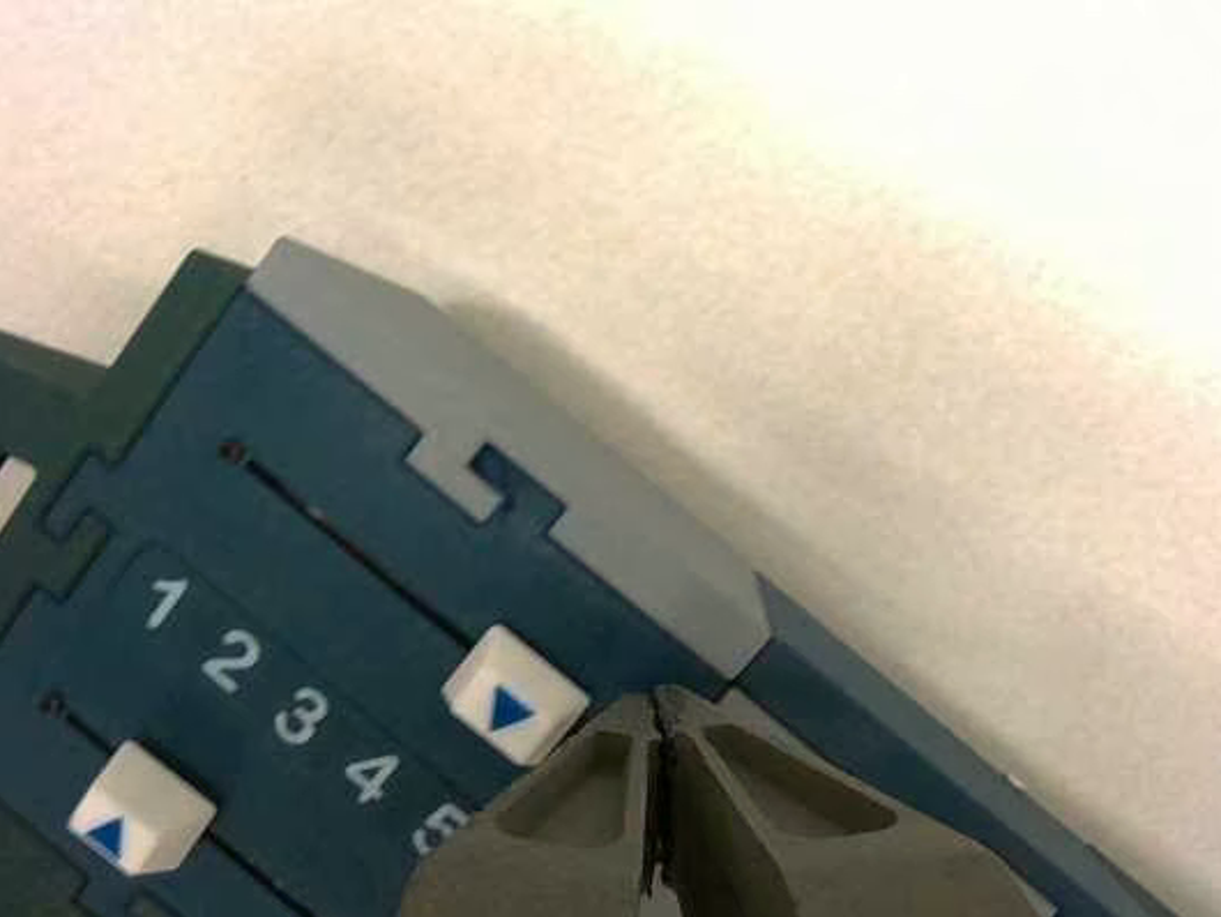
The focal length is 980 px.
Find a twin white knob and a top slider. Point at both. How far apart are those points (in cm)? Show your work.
Twin white knob: pixel (141, 807), depth ≈ 15.3 cm
Top slider: pixel (514, 694), depth ≈ 14.3 cm
Offset in the image plane ≈ 6.3 cm
Depth offset = 15.3 − 14.3 = 1.0 cm
Total distance = √(offset in the image plane² + depth offset²) = √(6.3² + 1.0²) = 6.4 cm
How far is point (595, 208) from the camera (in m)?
0.23
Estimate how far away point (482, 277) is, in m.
0.24
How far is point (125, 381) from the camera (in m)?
0.16
